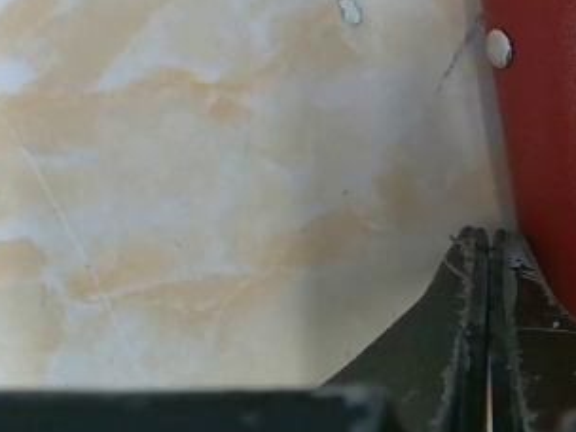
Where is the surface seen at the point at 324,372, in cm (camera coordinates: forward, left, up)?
(15.0, -0.7, -2.7)

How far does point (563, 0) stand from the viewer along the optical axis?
0.416ft

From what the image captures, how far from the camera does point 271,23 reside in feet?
0.470

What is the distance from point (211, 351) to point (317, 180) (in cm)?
3.3

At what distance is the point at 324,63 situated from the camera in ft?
0.476

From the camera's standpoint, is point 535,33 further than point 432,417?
Yes

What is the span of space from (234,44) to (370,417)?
0.113 metres

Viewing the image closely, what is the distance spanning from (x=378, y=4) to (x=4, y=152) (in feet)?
0.212

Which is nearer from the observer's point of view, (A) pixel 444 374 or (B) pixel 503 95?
(A) pixel 444 374

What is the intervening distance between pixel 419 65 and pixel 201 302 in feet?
0.183

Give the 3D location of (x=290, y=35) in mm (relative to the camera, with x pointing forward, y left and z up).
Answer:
(144, -1, 31)

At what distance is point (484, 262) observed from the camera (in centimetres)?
12.6

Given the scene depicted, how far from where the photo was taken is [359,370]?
90mm

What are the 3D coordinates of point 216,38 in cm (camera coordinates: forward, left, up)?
(14.2, 1.1, 3.0)

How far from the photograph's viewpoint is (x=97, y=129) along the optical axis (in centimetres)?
14.1

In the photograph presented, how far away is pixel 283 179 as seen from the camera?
0.146 metres

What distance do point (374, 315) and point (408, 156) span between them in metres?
0.029

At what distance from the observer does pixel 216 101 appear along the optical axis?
0.469ft

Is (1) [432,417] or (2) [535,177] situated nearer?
(1) [432,417]

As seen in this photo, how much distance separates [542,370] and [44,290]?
0.085 metres

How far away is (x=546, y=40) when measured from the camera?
0.130 meters
